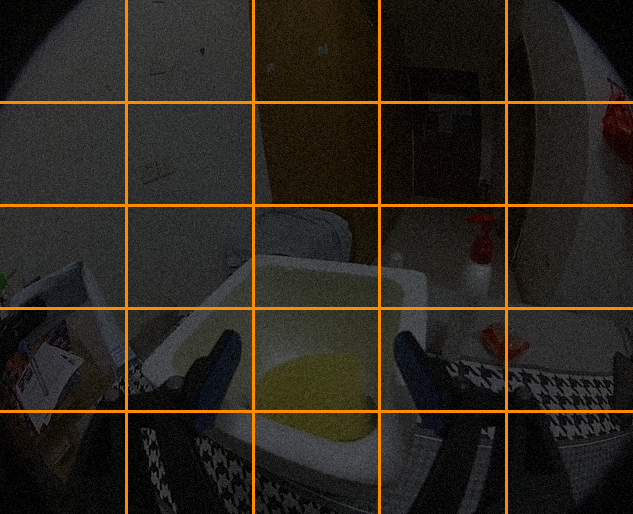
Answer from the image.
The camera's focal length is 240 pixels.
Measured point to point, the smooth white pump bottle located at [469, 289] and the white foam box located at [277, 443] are 9.4 inches apart.
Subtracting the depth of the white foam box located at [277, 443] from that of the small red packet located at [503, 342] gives 6.7 inches.
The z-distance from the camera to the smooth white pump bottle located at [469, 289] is 9.0 inches.
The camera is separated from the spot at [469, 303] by 9.2 inches.
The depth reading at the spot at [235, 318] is 8.1 inches.
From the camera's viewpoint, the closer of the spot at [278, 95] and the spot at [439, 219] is the spot at [278, 95].
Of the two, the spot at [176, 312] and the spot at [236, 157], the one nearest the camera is the spot at [176, 312].
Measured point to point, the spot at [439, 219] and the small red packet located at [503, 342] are 108.4 inches apart.
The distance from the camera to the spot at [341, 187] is 52.1 inches.
